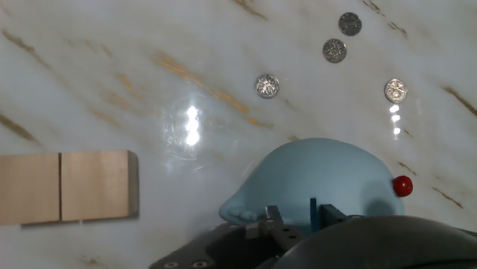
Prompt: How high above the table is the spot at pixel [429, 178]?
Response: 0.0 cm.

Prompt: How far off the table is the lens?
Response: 31.7 cm.

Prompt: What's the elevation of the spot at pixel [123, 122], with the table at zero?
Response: 0.0 cm.

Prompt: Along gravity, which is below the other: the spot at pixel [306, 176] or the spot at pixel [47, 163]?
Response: The spot at pixel [47, 163].

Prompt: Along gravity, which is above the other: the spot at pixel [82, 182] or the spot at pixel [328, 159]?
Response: The spot at pixel [328, 159].

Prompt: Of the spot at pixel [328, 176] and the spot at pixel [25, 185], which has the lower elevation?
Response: The spot at pixel [25, 185].

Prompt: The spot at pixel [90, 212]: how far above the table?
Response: 4.9 cm.

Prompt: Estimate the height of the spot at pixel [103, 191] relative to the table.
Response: 4.9 cm.

